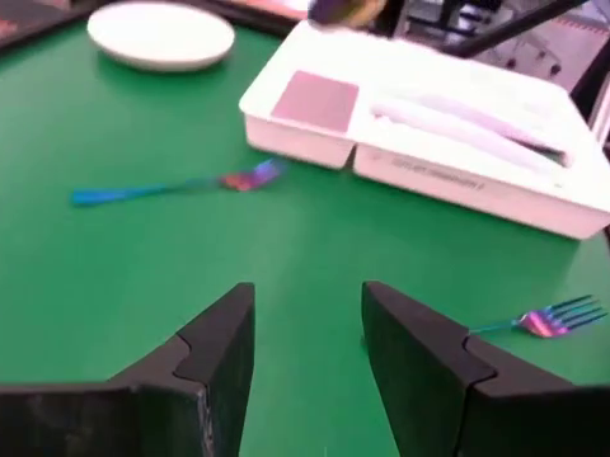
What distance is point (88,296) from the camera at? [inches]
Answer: 11 inches.
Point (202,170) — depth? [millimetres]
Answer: 412 millimetres.
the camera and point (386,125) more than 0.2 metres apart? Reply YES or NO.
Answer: YES.
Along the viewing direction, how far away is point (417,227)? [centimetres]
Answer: 42 centimetres.
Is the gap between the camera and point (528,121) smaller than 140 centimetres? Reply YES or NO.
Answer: YES.
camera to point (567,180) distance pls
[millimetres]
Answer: 499 millimetres.
